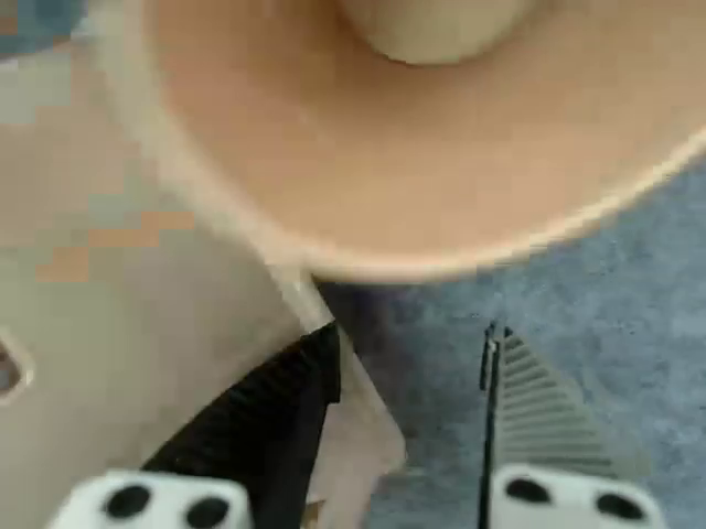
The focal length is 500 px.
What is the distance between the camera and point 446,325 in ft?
0.527

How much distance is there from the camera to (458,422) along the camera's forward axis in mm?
179

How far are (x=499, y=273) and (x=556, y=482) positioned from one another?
0.083m

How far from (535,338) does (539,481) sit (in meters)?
0.092

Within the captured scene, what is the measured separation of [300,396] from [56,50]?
0.351 feet

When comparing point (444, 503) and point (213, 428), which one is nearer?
point (213, 428)

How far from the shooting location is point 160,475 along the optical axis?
0.264 feet

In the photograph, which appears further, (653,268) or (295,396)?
(653,268)

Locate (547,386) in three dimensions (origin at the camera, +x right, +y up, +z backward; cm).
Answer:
(3.9, -2.5, -10.1)

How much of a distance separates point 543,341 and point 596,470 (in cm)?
8.6

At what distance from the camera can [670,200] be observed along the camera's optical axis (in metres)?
0.140

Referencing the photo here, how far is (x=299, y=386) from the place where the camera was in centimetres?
10.9

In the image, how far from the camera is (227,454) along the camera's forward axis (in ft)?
0.289

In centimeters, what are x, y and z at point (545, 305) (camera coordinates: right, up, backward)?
(6.0, -1.3, -15.6)

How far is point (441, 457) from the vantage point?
0.187m

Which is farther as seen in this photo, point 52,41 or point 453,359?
point 453,359

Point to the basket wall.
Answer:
(132,353)

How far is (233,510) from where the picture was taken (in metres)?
0.072
